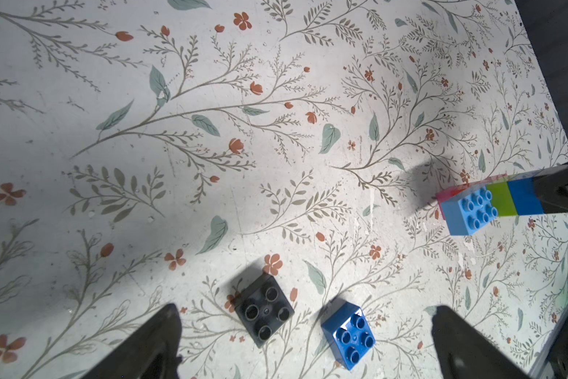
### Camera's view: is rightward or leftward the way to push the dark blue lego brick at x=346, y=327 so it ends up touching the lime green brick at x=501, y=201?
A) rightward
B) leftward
A

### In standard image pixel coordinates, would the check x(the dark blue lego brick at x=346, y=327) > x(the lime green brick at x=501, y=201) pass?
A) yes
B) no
B

